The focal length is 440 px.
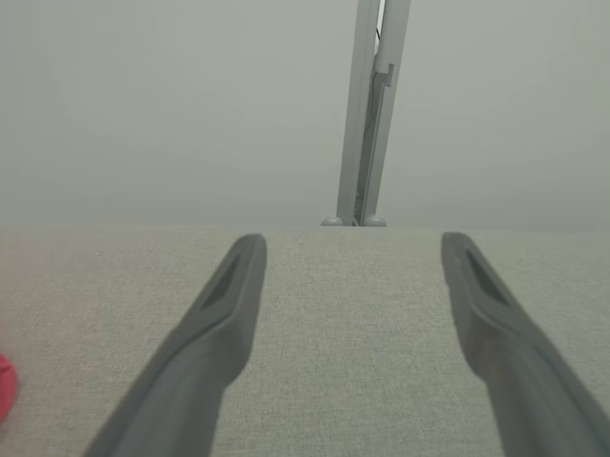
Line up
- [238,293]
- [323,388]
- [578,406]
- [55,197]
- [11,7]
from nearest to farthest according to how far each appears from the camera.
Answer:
[578,406] → [238,293] → [323,388] → [11,7] → [55,197]

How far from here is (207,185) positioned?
731 millimetres

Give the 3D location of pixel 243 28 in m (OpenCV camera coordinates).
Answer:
(-0.086, -0.279, 0.614)

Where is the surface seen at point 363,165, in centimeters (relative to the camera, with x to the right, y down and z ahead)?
(9.8, -10.4, 74.3)

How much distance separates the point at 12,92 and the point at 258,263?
0.704 m

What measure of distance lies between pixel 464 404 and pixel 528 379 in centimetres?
21.5

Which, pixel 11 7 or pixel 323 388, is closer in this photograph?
pixel 323 388

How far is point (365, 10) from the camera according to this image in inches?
23.92

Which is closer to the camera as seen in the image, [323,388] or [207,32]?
[323,388]

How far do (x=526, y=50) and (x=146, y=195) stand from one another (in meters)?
0.641

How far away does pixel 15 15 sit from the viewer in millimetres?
595

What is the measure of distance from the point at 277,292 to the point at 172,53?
0.435 m

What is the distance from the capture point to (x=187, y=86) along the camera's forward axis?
0.652m

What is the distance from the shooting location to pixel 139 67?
0.635m

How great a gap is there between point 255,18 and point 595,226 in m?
0.721

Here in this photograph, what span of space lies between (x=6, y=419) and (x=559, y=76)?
0.777 meters

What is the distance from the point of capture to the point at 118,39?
615mm

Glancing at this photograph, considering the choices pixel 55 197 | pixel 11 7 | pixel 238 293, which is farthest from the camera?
pixel 55 197

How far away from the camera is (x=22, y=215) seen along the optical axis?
74.1 cm

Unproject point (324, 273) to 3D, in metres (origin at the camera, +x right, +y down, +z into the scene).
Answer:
(0.017, 0.038, 0.377)

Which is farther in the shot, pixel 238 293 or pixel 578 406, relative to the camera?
pixel 238 293

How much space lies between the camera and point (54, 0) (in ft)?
1.927

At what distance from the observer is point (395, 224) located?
31.45 inches
